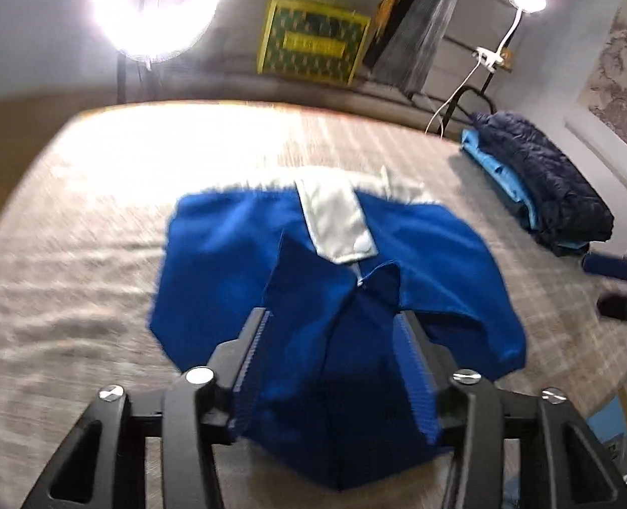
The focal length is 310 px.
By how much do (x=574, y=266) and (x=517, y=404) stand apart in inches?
23.44

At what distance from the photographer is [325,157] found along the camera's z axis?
0.458 m

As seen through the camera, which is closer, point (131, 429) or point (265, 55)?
point (131, 429)

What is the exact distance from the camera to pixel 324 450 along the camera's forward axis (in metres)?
0.174

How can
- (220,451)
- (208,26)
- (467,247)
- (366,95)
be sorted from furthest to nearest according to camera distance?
(366,95)
(208,26)
(467,247)
(220,451)

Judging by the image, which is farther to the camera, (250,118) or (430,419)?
(250,118)

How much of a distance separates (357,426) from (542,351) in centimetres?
27.7

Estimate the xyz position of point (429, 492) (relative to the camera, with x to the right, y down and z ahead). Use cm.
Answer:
(8.7, 19.1, 17.9)

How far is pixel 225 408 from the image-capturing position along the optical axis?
7.1 centimetres

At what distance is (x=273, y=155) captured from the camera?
1.430 feet

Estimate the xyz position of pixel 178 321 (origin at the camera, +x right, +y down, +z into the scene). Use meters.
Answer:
(-0.089, 0.045, 0.188)

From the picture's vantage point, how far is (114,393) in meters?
0.066

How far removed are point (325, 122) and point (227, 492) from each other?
0.566 m

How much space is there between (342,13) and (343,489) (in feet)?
3.648

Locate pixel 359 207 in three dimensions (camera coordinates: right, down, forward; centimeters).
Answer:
(4.6, -4.7, 30.0)

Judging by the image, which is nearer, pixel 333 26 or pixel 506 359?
pixel 506 359

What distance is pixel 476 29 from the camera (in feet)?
3.728

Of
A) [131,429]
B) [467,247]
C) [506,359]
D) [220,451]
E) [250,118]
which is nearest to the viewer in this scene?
[131,429]

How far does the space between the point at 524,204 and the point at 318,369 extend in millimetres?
493

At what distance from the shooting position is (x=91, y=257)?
264 millimetres

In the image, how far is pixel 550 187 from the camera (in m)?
0.419

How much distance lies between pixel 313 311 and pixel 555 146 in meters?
0.751

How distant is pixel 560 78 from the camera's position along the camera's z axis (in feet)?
3.148
